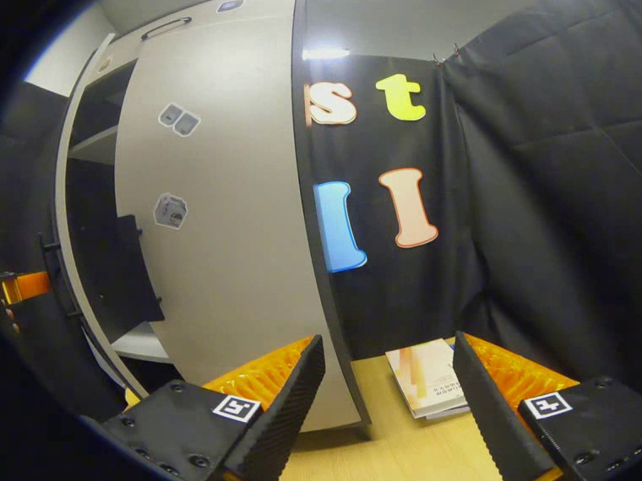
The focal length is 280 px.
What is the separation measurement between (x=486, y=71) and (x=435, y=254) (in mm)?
843

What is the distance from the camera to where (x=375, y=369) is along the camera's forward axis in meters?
0.748

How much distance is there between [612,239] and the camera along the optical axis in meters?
0.348

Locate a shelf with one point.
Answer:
(140, 343)

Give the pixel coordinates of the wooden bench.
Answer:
[394,464]

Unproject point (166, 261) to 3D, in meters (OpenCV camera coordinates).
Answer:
(-0.201, 0.032, 0.304)

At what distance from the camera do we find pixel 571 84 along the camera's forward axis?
0.342 metres

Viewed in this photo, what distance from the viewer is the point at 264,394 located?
92mm

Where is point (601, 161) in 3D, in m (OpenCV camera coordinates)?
(0.642, -0.207, 0.337)

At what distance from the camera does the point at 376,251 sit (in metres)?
0.884

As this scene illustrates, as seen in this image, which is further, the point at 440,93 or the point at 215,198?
the point at 440,93

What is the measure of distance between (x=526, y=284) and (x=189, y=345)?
919mm

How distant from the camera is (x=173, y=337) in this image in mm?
319

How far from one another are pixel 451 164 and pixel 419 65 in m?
0.605

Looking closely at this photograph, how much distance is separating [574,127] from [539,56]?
297mm

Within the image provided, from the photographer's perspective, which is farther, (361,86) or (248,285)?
(361,86)

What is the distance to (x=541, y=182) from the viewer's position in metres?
0.568

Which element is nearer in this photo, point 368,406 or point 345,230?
point 368,406

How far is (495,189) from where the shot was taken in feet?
2.535
